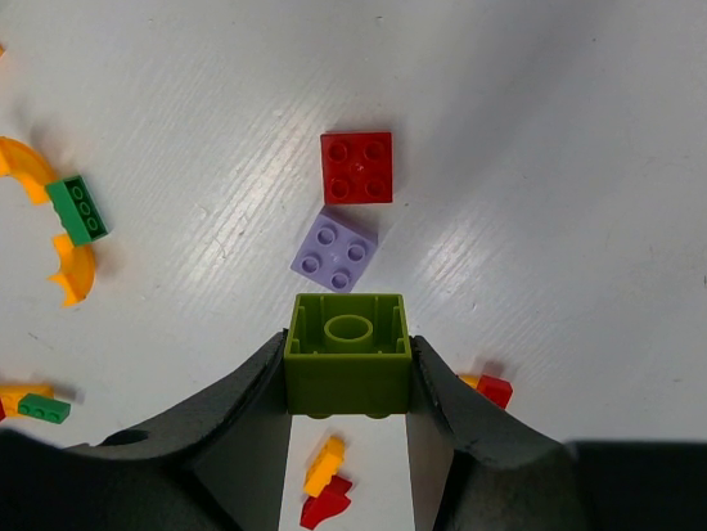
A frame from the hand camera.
**how far away is the spot at pixel (44, 151) from the camera in this shot
Use mm. Just the number.**
251

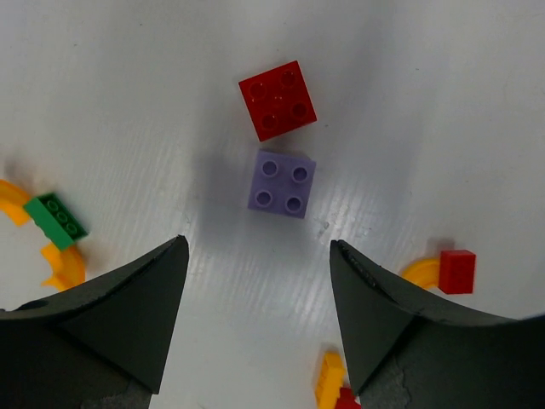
**how far away is the spot at pixel (167, 12) from the camera in this shot
Use mm. Just the number.**
175

